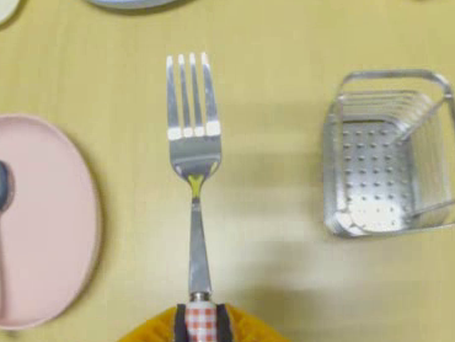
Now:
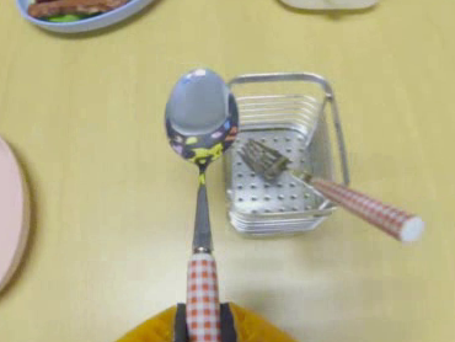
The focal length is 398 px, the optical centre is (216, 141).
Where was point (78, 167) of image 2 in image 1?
[152, 160]
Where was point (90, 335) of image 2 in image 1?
hidden
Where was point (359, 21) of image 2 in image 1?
[442, 1]
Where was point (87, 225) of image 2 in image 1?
[166, 224]
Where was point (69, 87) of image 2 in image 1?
[135, 70]
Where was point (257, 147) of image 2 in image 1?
[351, 140]
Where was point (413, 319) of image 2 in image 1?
out of view
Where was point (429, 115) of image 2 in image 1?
out of view
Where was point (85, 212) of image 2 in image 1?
[163, 209]
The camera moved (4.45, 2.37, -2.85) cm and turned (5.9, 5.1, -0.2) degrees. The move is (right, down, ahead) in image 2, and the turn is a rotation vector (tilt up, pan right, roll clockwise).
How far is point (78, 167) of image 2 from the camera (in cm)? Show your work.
Match in image 1: (152, 160)
Lens distortion: too large to triangulate
Depth ≈ 35.0 cm
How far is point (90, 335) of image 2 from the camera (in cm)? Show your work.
Match in image 1: hidden, so can't triangulate
Depth ≈ 28.0 cm
